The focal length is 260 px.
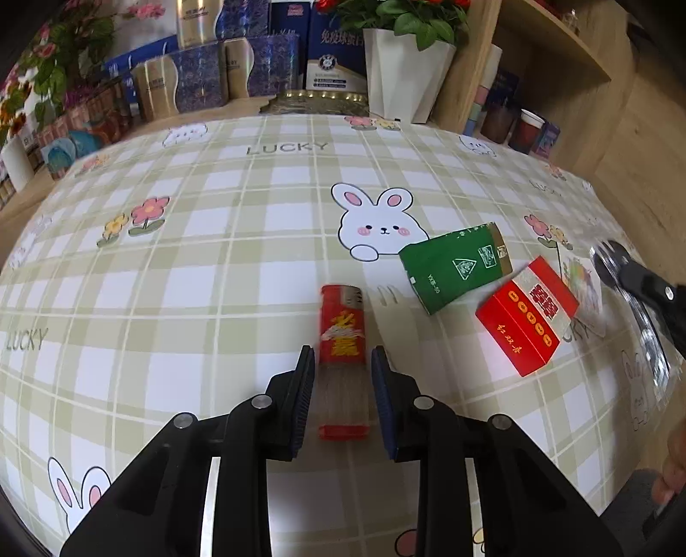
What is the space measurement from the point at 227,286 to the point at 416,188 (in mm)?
194

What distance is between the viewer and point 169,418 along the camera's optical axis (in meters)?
0.102

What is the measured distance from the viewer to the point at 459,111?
38.8 cm

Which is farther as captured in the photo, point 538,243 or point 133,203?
point 538,243

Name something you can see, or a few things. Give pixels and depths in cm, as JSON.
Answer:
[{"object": "bench", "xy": [215, 240], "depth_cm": 17.4}, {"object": "green packet", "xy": [457, 265], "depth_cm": 14.9}, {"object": "red lighter", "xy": [343, 343], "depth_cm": 12.8}]

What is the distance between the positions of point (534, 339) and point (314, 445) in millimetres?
137

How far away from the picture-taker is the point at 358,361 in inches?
4.87

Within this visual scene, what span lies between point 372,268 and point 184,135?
13.33 inches

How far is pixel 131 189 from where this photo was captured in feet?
0.681

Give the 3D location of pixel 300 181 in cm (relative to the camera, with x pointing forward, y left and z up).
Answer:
(22.5, 3.7, 9.3)

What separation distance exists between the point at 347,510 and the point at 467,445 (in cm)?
7.0

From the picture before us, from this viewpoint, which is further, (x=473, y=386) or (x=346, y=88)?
(x=346, y=88)

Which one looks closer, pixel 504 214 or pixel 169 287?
pixel 169 287

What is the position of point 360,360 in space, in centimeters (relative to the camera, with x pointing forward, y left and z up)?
(12.4, -0.9, -3.7)

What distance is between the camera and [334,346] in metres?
0.127

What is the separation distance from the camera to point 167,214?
187 millimetres

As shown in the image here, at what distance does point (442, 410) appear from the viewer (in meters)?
0.074

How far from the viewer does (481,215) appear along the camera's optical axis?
231mm
